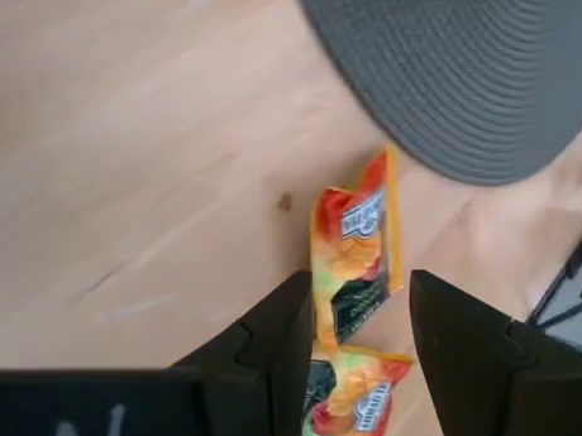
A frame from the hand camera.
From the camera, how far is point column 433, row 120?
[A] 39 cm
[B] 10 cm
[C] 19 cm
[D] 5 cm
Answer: C
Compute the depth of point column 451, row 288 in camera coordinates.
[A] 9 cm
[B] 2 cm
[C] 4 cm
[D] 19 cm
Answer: A
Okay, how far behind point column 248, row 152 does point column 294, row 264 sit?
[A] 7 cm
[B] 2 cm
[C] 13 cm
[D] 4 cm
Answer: B
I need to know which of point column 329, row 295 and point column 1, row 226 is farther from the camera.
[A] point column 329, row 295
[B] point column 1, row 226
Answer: A
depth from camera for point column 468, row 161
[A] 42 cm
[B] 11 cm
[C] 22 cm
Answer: C
